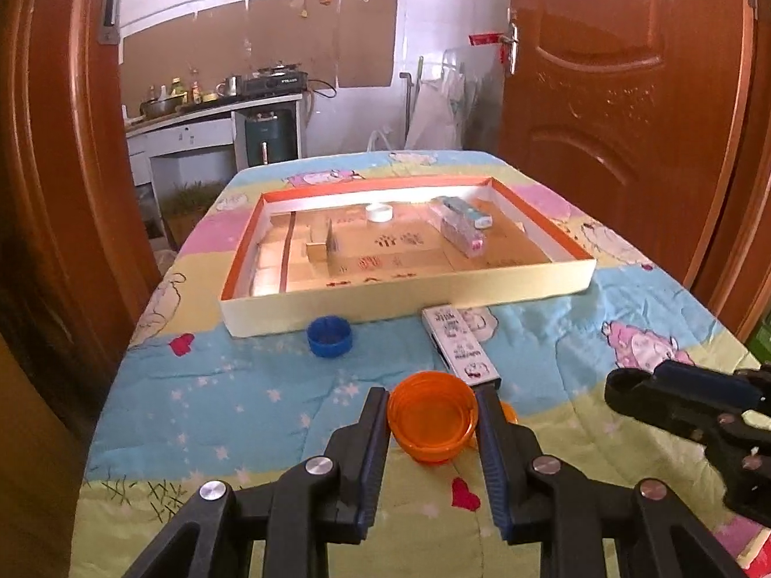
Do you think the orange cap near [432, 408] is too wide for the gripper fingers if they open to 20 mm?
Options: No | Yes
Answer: Yes
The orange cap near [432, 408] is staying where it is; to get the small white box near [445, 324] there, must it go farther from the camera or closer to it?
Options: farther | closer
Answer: closer
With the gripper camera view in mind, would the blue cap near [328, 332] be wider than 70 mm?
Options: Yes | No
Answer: No
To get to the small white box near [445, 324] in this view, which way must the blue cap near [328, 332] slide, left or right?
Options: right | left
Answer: right
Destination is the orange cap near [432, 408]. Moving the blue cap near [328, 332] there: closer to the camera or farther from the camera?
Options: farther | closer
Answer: closer
